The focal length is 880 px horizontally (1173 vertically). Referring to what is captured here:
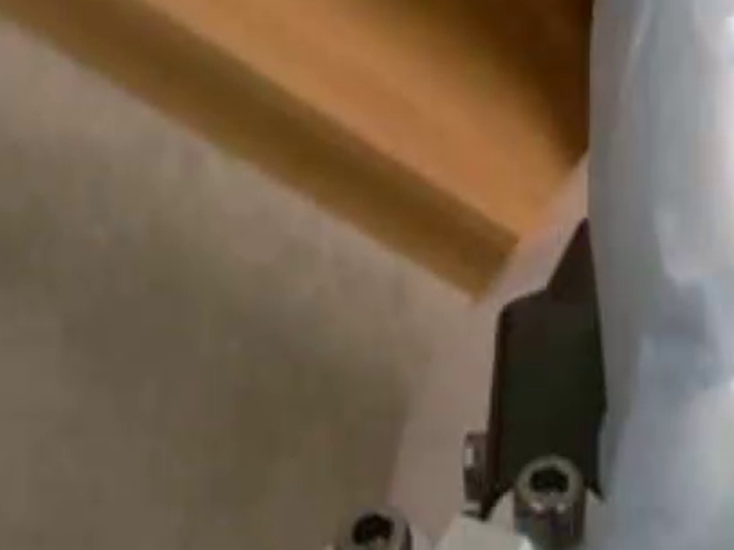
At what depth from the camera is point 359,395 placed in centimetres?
46.2

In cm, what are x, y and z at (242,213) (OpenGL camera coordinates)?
(-6.0, 2.4, -47.2)

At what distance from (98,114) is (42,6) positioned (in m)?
0.04

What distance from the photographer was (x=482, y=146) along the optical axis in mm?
468

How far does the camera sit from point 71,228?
0.44 meters

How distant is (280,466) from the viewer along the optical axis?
43.5cm

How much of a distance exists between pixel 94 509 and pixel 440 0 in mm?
260

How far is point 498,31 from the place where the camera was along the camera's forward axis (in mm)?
502

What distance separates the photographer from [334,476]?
443 mm

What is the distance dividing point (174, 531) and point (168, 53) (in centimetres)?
16.8

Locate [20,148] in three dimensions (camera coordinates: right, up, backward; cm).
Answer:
(-15.4, 4.3, -44.0)

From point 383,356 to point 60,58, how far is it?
0.19 metres

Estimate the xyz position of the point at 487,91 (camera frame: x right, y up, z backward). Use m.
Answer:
(0.068, 0.076, -0.483)

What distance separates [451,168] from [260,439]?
0.449ft

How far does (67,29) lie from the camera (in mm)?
453

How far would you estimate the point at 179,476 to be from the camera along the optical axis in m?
0.42

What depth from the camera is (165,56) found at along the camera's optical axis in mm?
449

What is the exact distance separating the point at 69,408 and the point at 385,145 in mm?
166
